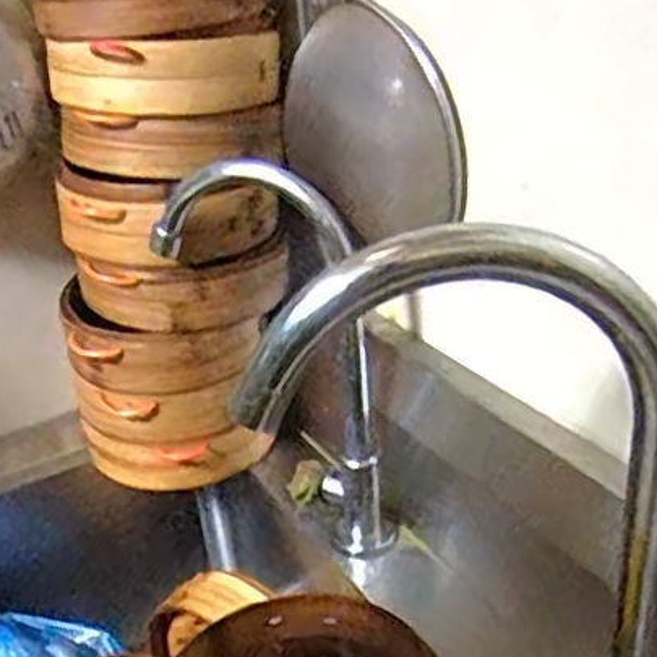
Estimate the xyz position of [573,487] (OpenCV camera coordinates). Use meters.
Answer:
(0.142, 0.092, 0.543)

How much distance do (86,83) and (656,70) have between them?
39.5 cm

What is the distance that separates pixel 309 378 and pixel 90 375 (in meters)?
0.192

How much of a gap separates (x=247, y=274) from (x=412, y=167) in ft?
0.600

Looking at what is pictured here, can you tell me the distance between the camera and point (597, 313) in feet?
1.226

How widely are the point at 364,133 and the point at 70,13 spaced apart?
0.726 feet

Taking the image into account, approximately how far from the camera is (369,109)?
62.1cm

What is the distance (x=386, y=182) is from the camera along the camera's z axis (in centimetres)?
63.1

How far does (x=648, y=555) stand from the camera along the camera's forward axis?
16.53 inches

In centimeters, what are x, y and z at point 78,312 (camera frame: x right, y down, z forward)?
(-20.7, -1.3, 76.4)

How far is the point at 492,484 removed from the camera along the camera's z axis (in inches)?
23.73

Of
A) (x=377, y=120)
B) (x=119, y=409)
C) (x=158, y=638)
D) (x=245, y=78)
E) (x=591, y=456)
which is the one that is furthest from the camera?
(x=158, y=638)

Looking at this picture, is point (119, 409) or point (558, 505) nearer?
point (558, 505)

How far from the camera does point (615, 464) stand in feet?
1.766

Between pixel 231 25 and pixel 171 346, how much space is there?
248 mm

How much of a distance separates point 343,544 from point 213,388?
0.163 m

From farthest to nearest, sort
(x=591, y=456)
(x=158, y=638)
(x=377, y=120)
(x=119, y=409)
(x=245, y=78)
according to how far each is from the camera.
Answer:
(x=158, y=638), (x=119, y=409), (x=245, y=78), (x=377, y=120), (x=591, y=456)

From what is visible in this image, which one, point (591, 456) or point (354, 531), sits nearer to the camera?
point (591, 456)

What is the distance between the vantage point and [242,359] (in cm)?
76.9

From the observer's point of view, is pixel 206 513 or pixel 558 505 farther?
pixel 206 513

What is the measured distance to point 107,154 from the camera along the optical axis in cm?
69.1

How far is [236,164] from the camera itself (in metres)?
0.645

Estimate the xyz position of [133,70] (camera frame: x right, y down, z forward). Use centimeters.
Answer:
(-13.8, -18.2, 65.3)
